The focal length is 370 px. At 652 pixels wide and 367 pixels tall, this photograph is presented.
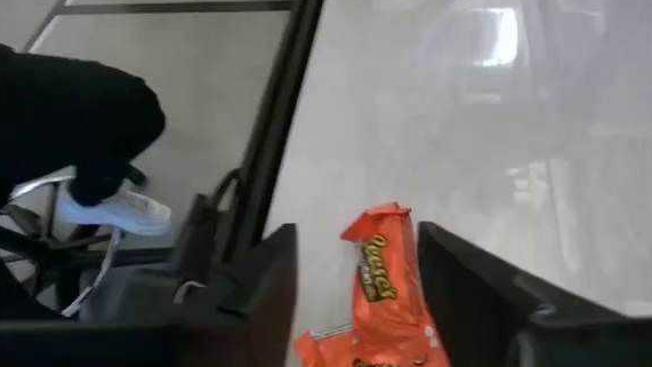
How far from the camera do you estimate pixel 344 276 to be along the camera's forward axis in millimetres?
187

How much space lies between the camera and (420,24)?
262mm

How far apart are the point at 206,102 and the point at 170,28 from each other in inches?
17.71

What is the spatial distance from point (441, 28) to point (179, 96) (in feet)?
3.82

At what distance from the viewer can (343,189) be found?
8.26 inches

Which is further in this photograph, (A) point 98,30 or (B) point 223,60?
(A) point 98,30

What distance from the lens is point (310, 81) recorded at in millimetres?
252

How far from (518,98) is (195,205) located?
19.2cm

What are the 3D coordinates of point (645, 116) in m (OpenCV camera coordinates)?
(0.177, -0.037, 0.204)

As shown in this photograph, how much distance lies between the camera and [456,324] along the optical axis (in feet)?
0.27

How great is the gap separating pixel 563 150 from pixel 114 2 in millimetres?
1873

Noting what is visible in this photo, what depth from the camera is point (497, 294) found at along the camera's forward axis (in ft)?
0.22

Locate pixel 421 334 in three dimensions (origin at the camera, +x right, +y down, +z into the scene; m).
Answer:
(0.038, 0.059, 0.146)

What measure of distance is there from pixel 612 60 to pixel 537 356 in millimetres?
242

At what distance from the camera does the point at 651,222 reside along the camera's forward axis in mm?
177

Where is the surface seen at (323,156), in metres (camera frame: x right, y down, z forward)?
(-0.001, -0.016, 0.222)

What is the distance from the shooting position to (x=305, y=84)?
25.1 centimetres

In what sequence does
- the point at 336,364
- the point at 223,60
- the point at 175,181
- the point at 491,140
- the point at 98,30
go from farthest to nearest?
the point at 98,30, the point at 223,60, the point at 175,181, the point at 491,140, the point at 336,364

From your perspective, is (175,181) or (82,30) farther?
(82,30)

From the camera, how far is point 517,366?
2.44 inches

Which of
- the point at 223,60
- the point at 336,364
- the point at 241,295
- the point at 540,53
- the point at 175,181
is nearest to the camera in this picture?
the point at 241,295
